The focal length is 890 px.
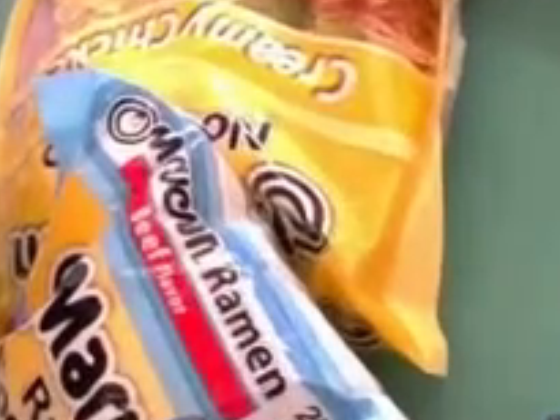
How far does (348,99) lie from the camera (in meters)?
0.180

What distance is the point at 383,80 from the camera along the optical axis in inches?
7.08

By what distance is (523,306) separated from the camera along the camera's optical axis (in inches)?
7.08

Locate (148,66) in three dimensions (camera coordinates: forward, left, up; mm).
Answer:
(203, 29, 31)

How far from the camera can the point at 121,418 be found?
0.151 meters

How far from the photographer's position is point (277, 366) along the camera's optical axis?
0.139 meters

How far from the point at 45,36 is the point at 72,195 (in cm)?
7.3

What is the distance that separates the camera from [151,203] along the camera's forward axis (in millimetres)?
168

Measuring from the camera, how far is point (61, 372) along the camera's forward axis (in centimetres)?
16.3

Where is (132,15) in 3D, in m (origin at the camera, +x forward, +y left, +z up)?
(0.216, 0.034, 0.045)

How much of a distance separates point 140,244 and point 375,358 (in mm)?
59

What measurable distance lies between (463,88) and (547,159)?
0.096 feet

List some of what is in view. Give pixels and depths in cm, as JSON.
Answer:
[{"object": "blue-and-red beef packet", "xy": [217, 385], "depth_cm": 14.3}, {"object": "yellow chicken packet", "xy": [274, 88], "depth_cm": 18.8}]

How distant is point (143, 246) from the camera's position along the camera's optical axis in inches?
6.45

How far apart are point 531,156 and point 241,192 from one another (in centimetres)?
6.6
